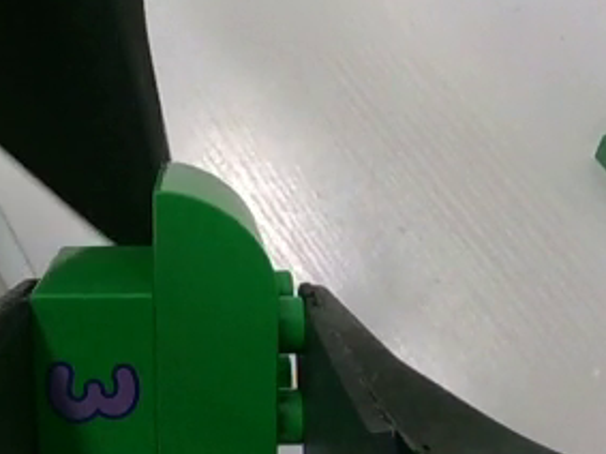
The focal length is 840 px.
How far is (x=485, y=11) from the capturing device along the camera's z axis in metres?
0.398

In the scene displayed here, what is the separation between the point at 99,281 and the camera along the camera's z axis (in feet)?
0.427

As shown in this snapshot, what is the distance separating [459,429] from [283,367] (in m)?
0.051

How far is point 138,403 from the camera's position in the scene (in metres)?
0.129

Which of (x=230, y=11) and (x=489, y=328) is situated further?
(x=230, y=11)

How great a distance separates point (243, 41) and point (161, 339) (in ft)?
0.993

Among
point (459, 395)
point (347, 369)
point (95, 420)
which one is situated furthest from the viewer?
point (459, 395)

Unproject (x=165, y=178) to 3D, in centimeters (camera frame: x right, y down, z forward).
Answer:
(-2.1, -0.8, 13.0)

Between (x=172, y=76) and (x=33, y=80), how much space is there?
0.826 ft

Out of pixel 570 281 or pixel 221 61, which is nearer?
pixel 570 281

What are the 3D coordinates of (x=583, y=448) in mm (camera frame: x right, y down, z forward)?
(103, 82, 326)

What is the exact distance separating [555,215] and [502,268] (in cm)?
3.2

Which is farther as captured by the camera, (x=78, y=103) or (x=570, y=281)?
(x=570, y=281)

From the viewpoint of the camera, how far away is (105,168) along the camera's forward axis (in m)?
0.159

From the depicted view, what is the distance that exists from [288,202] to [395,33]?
97 mm

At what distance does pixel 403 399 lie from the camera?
9.5 centimetres

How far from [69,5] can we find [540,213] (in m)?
0.251

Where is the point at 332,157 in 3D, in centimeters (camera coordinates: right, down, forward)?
(1.3, -3.1, 38.1)

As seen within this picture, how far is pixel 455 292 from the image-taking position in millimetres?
353

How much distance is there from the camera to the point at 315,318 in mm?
126

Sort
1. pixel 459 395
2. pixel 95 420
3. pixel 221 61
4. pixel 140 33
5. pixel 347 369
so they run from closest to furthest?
pixel 347 369 → pixel 95 420 → pixel 140 33 → pixel 459 395 → pixel 221 61

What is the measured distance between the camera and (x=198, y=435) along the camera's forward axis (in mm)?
131

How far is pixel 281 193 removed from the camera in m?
0.379
